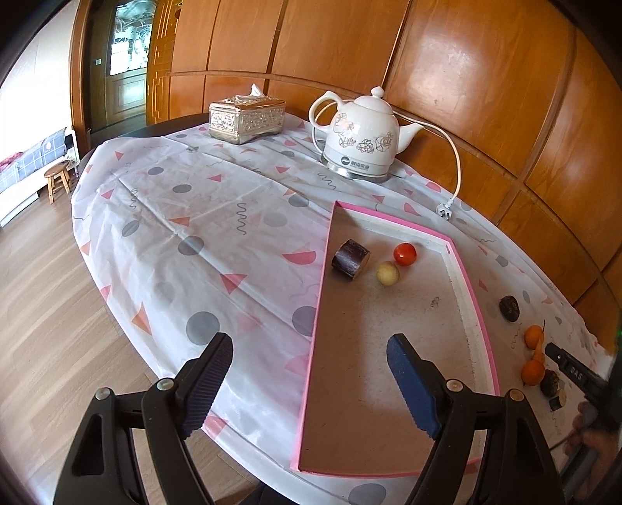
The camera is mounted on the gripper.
[request] Suppose the length of the dark cut chunk located at column 350, row 259 minus the length of the silver tissue box located at column 247, row 119 came out above zero. Must something have gone wrong?
A) yes
B) no
[reply] A
[request] If you need the shorter item, which of the silver tissue box located at column 247, row 119 or the red tomato located at column 405, row 255 should you not choose?
A) the silver tissue box
B) the red tomato
[reply] A
[request] For someone being photographed and looking back at this camera, is the red tomato located at column 405, row 255 on their right or left?
A) left
B) right
[reply] A
